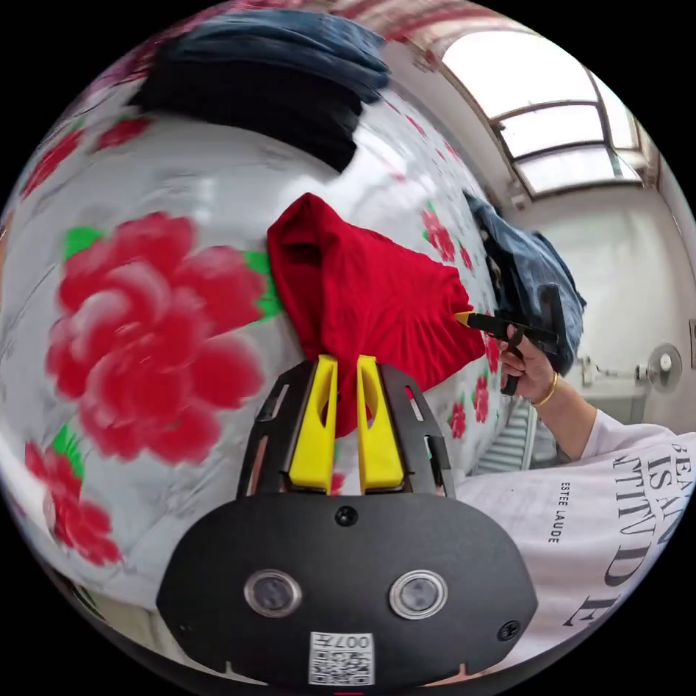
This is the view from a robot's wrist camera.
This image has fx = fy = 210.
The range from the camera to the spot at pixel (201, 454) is 5 inches.
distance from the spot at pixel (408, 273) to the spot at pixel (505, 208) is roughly 100 inches
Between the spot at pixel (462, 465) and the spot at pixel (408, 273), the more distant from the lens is the spot at pixel (462, 465).
